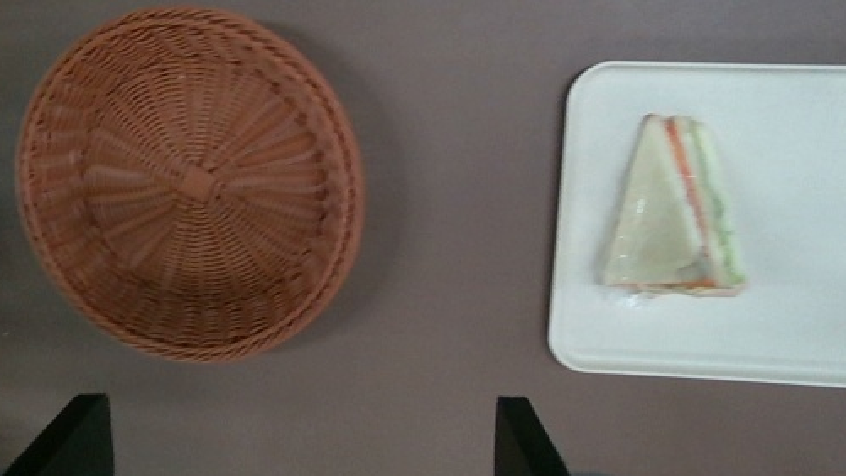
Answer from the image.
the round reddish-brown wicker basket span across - 28.9 cm
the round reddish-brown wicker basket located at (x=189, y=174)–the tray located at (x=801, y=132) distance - 50.1 cm
